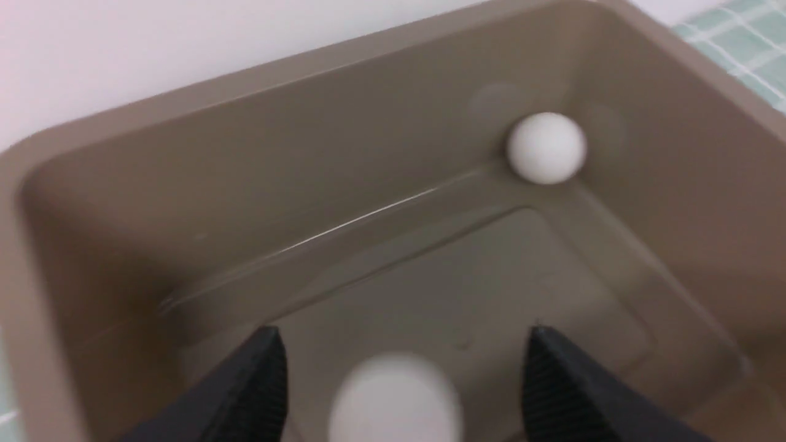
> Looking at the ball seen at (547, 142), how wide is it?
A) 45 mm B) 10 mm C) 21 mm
A
